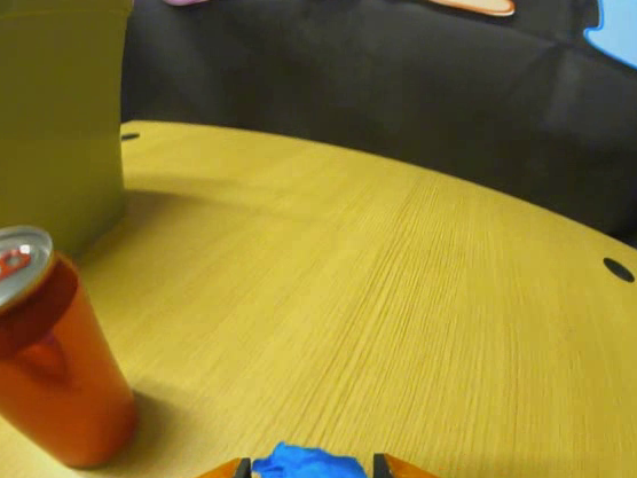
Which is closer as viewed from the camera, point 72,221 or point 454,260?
point 72,221

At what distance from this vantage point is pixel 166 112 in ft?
2.12

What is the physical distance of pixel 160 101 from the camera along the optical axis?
62.5cm

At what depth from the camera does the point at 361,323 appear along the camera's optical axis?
23.2cm

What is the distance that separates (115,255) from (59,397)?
197mm

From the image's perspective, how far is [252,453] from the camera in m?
0.14

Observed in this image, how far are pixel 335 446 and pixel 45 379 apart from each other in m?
0.13

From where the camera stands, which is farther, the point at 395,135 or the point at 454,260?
the point at 395,135

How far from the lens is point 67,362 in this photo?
0.10 m

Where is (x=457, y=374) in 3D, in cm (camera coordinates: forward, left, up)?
(20.0, -8.7, -9.0)

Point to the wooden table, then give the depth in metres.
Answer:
(437, 284), 0.283 metres

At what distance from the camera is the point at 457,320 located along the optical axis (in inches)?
9.68

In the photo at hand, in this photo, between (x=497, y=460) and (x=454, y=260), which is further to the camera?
(x=454, y=260)

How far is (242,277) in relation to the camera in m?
0.26

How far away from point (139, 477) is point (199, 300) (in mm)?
137

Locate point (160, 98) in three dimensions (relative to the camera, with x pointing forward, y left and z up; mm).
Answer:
(620, 294, 321)

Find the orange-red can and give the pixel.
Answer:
[30, 353]

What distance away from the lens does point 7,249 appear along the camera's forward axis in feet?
0.31

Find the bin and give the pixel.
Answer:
(2, 114)
